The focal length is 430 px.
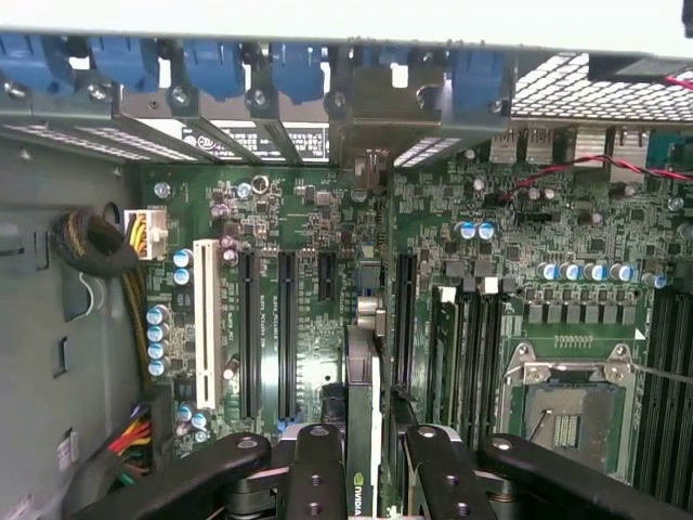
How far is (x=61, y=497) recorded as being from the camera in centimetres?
16.6

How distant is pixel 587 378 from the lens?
0.23m

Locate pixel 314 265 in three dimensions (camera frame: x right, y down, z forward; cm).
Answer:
(-1.6, 0.0, 22.3)

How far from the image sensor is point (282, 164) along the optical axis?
0.21m

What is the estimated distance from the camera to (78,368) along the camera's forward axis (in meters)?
0.18

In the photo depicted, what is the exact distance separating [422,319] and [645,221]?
13.1 cm

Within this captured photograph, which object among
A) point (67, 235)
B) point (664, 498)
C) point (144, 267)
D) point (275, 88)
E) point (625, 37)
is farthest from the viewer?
point (664, 498)

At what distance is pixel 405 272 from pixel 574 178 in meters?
0.10

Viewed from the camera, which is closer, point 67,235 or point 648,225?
point 67,235

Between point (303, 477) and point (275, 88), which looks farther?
point (275, 88)

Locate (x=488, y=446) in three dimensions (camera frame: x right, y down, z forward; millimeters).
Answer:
(34, 43, 99)

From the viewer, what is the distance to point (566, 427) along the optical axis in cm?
23.9

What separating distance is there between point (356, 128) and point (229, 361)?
6.07 inches

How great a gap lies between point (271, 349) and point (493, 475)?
0.15 meters

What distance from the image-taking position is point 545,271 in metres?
0.22

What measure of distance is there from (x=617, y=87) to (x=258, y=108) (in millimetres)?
114

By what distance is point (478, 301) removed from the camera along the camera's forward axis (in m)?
0.22

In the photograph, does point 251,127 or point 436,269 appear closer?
point 251,127

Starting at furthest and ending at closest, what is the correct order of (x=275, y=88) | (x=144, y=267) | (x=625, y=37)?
(x=144, y=267) > (x=275, y=88) > (x=625, y=37)

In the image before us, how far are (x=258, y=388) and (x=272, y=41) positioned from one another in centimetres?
19.0

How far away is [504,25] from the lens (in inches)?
2.71

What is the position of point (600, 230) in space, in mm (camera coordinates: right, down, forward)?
(136, -19, 226)

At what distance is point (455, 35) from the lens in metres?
0.07
